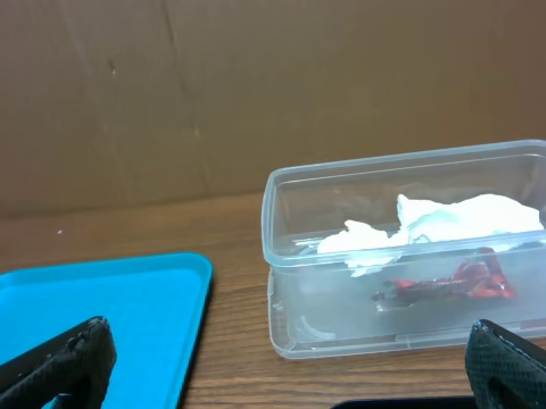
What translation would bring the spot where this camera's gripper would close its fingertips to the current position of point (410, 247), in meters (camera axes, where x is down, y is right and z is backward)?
(-0.004, 0.096, -0.168)

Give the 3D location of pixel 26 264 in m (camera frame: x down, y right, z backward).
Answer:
(0.084, -0.347, -0.531)

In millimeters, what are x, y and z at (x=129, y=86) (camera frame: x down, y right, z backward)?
(-181, -220, -573)

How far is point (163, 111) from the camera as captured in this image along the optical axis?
0.588 m

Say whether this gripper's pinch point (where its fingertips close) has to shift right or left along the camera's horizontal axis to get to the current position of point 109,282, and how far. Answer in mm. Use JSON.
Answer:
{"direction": "left", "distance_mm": 201}

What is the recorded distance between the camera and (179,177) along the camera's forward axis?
2.097 ft

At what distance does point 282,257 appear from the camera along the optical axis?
0.896ft

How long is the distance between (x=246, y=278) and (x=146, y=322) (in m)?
0.115

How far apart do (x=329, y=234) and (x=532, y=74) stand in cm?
40.6

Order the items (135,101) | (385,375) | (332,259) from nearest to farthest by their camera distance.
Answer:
(332,259), (385,375), (135,101)

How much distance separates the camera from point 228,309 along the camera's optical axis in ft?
1.266

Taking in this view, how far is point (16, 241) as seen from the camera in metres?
0.601

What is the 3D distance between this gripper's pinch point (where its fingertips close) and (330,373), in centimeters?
23.2

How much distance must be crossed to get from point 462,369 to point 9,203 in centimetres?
75.1

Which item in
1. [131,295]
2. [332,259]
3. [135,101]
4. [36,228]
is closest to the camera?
[332,259]

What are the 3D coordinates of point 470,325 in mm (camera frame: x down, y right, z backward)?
(103, 168, -306)

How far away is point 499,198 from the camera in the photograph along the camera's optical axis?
414 mm

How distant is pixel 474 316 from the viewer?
0.301 metres

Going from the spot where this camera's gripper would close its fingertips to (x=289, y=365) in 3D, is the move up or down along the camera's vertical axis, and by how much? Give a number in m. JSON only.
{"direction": "down", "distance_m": 0.101}

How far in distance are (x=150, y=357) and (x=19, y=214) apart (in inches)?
20.11

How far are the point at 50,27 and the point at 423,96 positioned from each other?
0.560 m

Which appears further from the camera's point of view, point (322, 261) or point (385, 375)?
point (385, 375)

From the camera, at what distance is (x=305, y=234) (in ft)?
1.539

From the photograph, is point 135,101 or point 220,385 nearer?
point 220,385

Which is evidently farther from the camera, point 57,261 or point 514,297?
point 57,261

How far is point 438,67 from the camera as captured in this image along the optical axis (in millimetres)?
540

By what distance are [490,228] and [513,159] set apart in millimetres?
91
